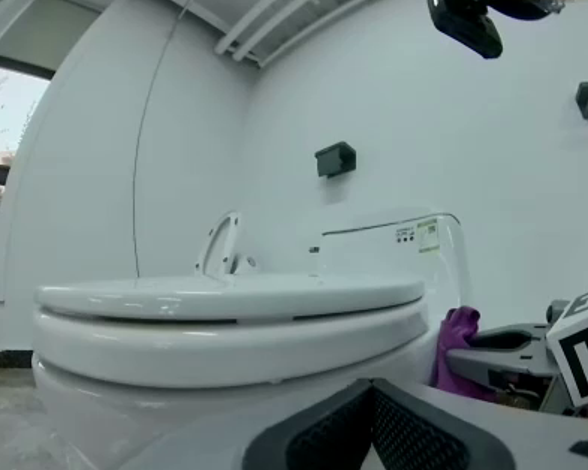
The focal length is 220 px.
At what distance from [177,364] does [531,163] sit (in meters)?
0.951

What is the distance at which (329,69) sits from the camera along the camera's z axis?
4.538ft

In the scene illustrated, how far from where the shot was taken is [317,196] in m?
1.178

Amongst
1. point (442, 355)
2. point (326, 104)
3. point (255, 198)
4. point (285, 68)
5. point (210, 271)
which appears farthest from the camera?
point (285, 68)

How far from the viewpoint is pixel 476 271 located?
559 mm

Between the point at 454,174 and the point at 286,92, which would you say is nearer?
the point at 454,174

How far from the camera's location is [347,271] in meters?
0.552

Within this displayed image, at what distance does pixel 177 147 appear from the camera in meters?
1.667

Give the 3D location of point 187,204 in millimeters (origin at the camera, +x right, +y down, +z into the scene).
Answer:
(-763, -226, 1663)

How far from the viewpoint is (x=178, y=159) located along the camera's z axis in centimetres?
166.5

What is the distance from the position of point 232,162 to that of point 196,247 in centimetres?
76.3

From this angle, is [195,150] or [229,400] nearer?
[229,400]

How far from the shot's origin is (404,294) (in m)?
0.173

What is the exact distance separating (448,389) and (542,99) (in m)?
1.043

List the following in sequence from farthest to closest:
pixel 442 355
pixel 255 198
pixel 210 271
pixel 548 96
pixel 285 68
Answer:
pixel 285 68, pixel 255 198, pixel 210 271, pixel 548 96, pixel 442 355

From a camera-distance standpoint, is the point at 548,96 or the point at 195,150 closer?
the point at 548,96

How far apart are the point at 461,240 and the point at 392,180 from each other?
0.509 metres

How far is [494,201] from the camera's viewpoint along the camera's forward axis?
1.820 feet

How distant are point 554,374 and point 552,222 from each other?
27.25 inches

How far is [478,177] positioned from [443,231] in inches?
17.31

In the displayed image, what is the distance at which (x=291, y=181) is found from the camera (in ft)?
4.511

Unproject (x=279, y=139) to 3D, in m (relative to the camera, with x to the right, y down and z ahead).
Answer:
(-0.123, -0.657, 1.585)

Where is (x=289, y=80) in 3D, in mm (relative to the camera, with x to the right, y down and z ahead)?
(-100, -1249, 1731)
